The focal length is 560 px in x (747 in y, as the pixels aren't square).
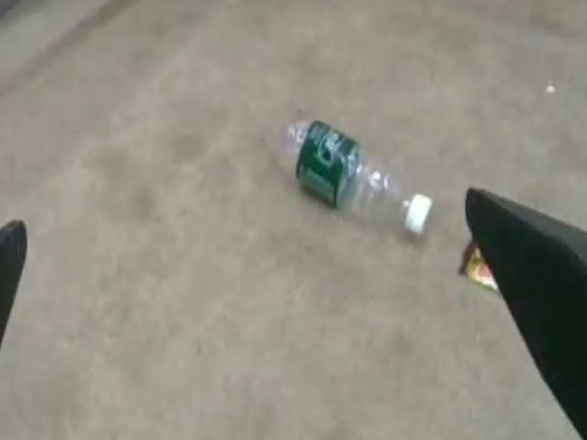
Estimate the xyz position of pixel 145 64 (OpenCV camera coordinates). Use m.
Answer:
(-0.233, -0.183, 0.842)

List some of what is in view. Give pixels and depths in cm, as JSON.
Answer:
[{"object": "bottle", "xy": [351, 174], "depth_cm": 63.9}]

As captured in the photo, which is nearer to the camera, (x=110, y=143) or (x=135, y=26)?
(x=110, y=143)

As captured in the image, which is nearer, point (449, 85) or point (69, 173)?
point (69, 173)

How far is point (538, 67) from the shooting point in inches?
35.48

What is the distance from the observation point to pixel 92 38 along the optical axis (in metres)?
0.885

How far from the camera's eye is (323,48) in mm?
903

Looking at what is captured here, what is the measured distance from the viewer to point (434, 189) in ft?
2.302

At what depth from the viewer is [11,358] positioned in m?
0.498

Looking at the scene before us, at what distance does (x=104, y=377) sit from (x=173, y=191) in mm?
215

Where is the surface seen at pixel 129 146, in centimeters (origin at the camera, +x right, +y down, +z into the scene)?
(-21.8, -7.3, 71.3)

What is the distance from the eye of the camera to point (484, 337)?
568 mm

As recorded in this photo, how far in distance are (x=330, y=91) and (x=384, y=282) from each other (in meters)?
0.298

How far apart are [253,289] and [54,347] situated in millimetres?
201

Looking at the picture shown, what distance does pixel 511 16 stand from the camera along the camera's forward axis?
1.008 meters

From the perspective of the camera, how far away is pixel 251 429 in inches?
18.95

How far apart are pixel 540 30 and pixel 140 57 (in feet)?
2.181

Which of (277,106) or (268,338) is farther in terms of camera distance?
(277,106)
